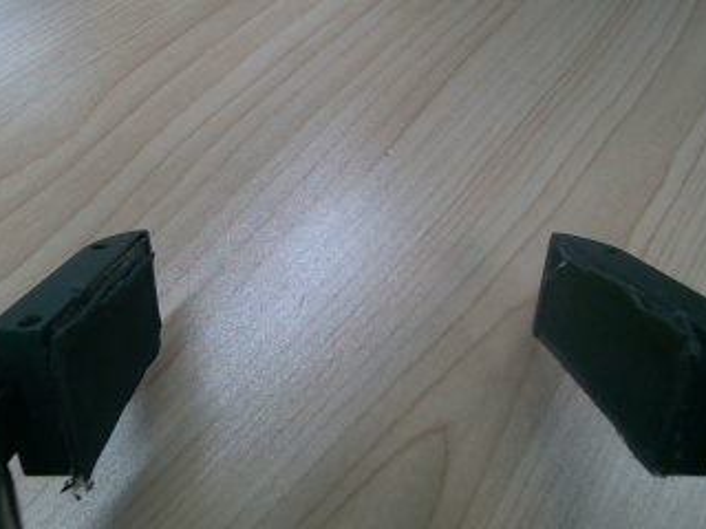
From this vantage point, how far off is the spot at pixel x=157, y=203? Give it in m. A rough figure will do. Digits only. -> 0.12
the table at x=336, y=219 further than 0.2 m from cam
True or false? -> False
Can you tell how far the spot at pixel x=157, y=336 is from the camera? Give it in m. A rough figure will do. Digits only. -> 0.10
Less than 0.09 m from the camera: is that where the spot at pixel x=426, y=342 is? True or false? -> False
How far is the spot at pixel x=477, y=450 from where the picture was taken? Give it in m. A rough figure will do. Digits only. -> 0.10
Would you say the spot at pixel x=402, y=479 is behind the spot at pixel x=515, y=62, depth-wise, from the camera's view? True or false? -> False
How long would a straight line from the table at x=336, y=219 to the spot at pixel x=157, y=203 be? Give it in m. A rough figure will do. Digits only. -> 0.05
